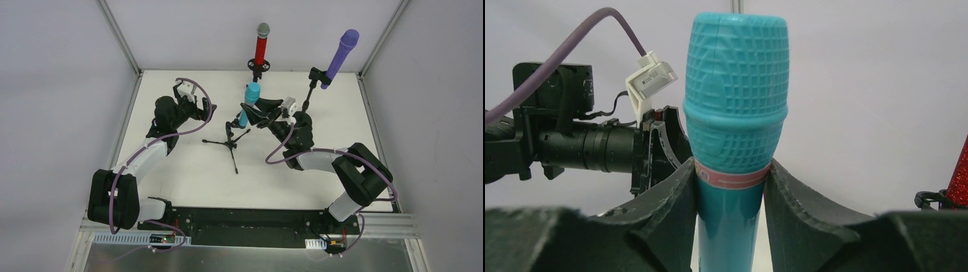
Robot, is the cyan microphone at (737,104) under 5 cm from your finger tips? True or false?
False
